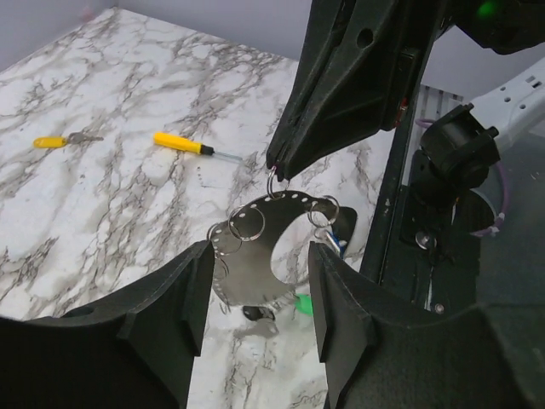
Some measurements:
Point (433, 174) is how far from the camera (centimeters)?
47
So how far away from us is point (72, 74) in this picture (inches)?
24
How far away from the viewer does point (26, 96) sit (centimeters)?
57
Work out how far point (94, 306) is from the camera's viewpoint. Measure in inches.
3
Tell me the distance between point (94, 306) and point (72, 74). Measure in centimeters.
70
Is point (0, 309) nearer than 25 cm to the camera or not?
No.
